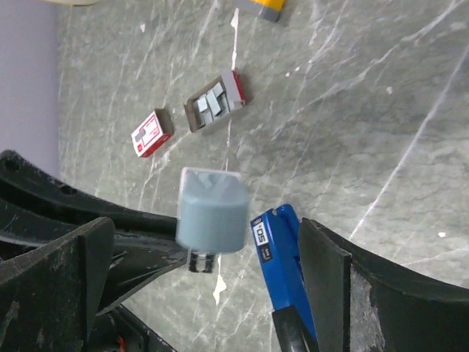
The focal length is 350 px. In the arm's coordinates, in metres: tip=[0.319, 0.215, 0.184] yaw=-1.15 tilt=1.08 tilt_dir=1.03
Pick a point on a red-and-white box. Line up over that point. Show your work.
Red-and-white box: at (151, 134)
Spot straight below the gripper: (241, 220)
Gap right in the picture ≈ -0.284 m
Gap up in the picture ≈ 0.061 m
Picture right, in the arm's axes = (cos(yaw), sin(yaw)) = (cos(-1.15), sin(-1.15)) = (0.408, -0.913)
Picture up, in the arm's axes = (-sin(yaw), cos(yaw)) = (0.913, 0.408)
Move = gap right × picture right + gap up × picture up = -0.284 × (0.408, -0.913) + 0.061 × (0.913, 0.408) = (-0.060, 0.284) m
Target = tip + move = (0.319, 0.215) + (-0.060, 0.284) = (0.259, 0.499) m
Length of the move = √((-0.060)² + 0.284²) = 0.290 m
Already lined up (within 0.02 m)? 0.290 ≥ 0.02, so no
